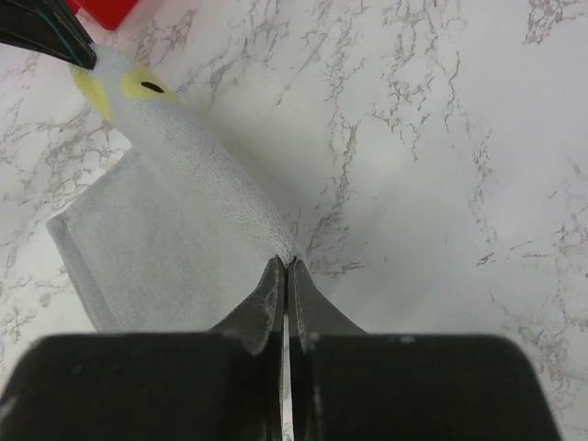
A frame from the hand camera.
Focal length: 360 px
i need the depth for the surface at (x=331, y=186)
28 cm
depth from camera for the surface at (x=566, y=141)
24 cm
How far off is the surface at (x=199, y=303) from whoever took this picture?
28 cm
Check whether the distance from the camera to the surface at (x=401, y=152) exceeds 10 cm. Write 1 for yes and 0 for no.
1
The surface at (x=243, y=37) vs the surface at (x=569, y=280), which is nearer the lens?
the surface at (x=569, y=280)
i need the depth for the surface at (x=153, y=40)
38 cm
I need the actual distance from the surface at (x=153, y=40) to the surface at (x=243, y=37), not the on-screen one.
11 cm
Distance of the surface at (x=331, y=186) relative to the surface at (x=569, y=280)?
17 cm
